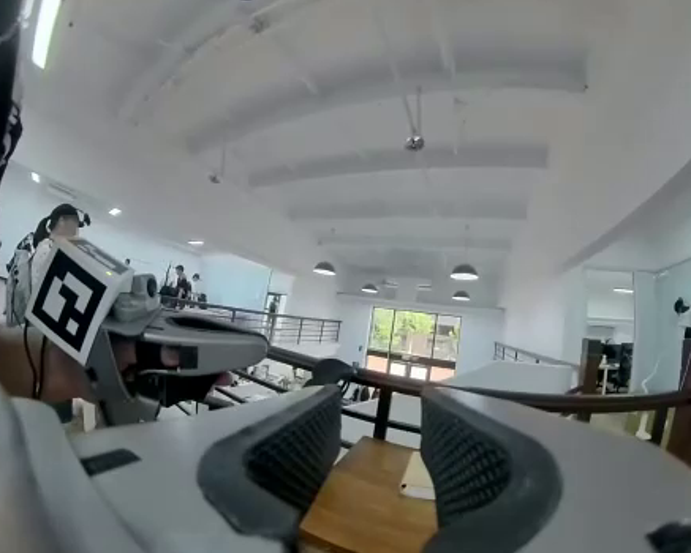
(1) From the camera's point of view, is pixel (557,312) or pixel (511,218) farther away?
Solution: pixel (511,218)
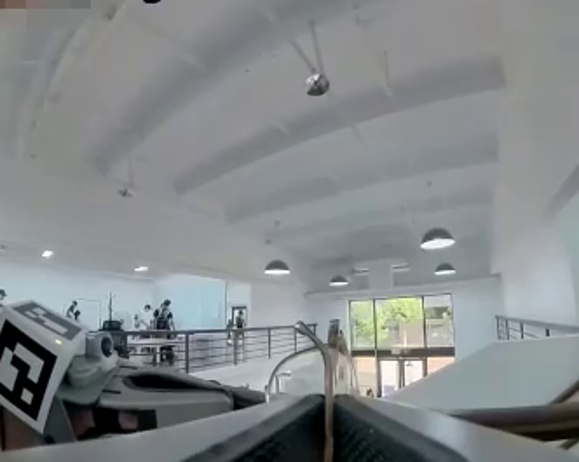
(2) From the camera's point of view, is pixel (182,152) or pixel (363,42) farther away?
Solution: pixel (182,152)
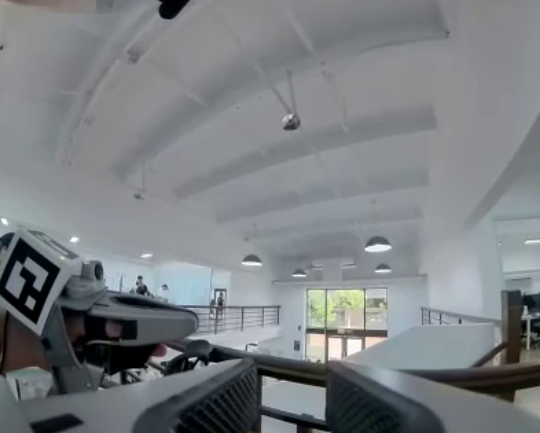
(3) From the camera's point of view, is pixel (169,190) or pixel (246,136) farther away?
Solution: pixel (169,190)
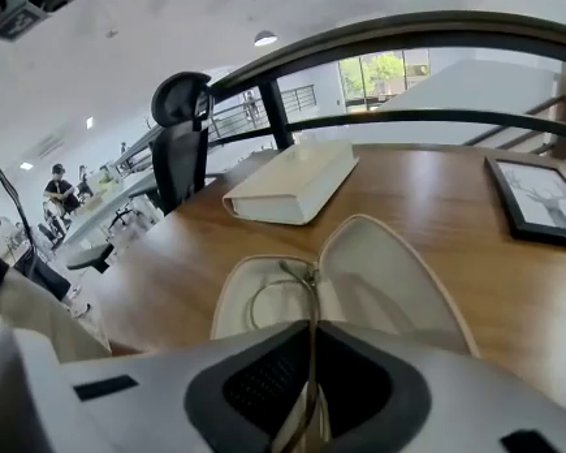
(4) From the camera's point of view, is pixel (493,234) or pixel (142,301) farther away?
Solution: pixel (142,301)
